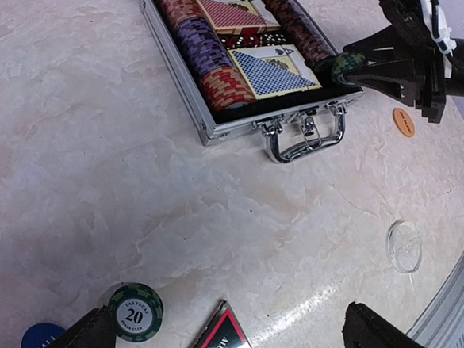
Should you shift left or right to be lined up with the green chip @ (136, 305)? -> My answer: left.
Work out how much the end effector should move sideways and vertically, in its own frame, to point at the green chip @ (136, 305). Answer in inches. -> Shift 2.5in left and 2.7in down.
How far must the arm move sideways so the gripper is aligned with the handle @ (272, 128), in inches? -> 1.6in right, approximately.
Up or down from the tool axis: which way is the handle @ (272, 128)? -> It's up.
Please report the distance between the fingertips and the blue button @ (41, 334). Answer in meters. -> 0.161m, roughly.
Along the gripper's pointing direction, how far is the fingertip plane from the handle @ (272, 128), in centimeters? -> Roughly 17.5cm ahead of the tips.
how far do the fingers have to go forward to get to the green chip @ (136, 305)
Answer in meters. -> Roughly 0.063m ahead of the tips.
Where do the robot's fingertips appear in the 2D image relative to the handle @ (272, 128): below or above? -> The robot's fingertips appear below the handle @ (272, 128) in the 2D image.
